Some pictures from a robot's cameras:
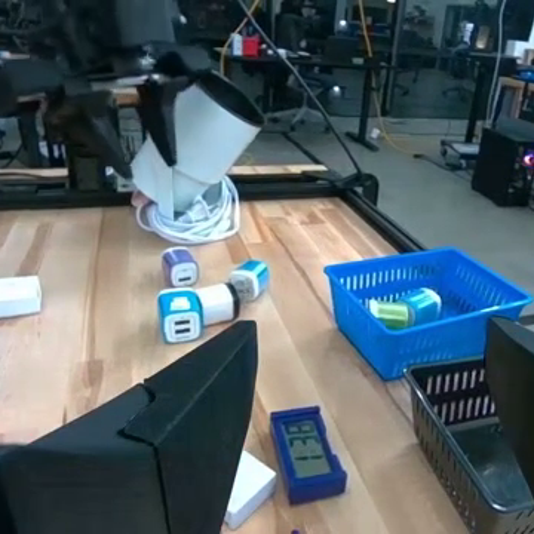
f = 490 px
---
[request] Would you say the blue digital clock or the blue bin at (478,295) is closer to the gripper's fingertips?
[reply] blue digital clock
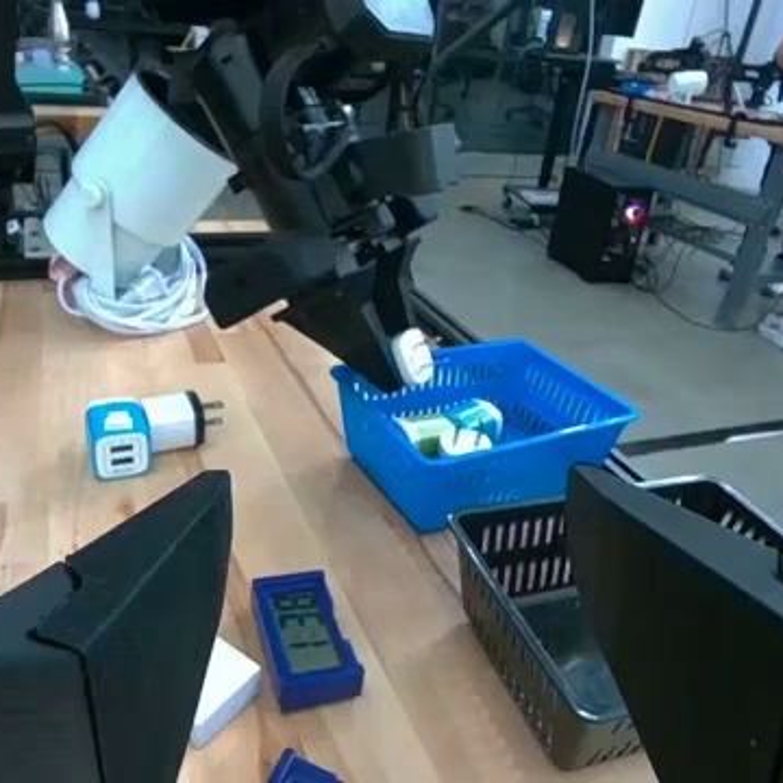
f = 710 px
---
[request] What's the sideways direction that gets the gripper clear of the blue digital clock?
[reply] right
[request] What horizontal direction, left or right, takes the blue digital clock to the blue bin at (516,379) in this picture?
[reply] right
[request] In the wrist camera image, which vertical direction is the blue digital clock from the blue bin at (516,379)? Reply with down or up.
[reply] down
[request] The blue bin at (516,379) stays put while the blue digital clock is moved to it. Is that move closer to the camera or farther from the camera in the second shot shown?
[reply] farther
